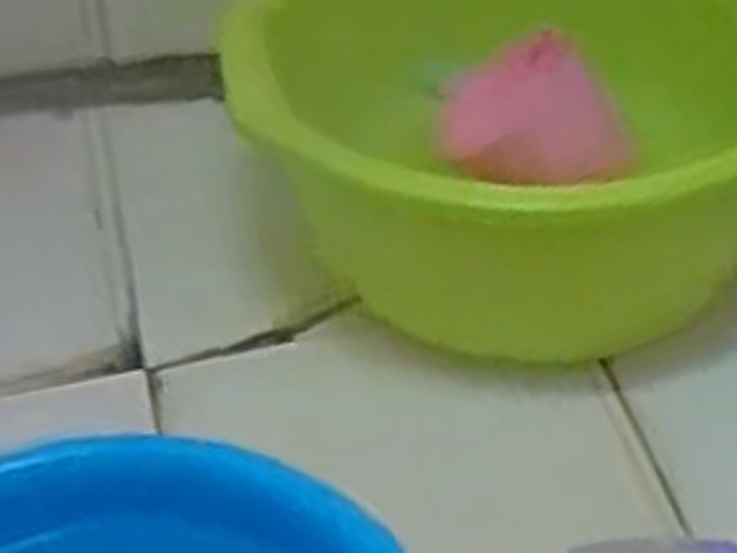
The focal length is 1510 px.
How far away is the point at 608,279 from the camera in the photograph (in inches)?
39.20

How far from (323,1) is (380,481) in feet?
1.23

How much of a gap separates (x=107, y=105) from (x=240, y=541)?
0.51 metres

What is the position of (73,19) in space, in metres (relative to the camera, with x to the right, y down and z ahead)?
(-0.278, -0.244, 1.454)

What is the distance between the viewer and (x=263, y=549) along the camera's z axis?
80.3cm

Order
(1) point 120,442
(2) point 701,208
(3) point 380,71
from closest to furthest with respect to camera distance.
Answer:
(1) point 120,442
(2) point 701,208
(3) point 380,71

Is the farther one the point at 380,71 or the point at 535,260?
the point at 380,71

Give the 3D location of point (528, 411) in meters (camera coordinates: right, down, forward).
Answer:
(0.107, 0.090, 1.012)

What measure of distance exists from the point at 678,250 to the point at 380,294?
20.4cm

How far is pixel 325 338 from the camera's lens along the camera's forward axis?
3.421 feet

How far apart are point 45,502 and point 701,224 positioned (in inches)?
17.44

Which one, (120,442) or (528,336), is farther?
(528,336)

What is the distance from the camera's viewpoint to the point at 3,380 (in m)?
1.04

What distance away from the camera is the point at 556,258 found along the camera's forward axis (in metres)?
0.98

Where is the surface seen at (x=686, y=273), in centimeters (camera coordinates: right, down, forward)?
(21.2, -0.1, 99.8)

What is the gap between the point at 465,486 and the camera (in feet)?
3.35

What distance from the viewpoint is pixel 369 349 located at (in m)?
1.04

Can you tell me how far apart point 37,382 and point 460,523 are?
297 millimetres

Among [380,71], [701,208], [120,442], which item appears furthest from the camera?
[380,71]

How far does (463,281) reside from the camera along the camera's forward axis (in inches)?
39.67

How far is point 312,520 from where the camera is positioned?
2.625 ft

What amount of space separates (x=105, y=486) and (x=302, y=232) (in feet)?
0.95
